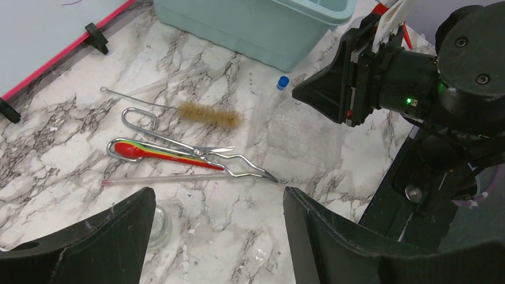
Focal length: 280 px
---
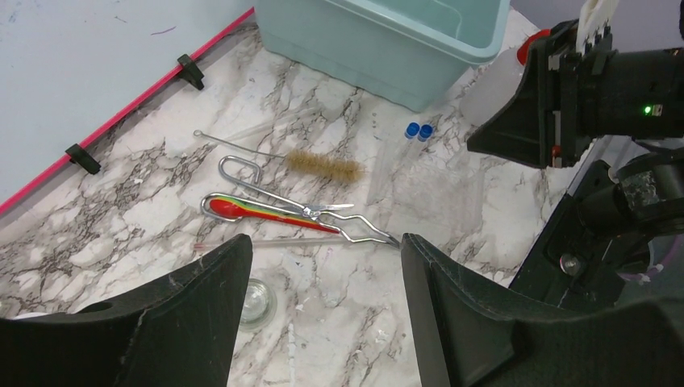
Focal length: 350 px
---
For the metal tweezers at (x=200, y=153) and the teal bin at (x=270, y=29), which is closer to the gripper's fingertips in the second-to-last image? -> metal tweezers
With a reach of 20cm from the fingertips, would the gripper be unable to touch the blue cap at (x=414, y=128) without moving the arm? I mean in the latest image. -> yep
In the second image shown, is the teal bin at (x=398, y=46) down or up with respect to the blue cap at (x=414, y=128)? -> up
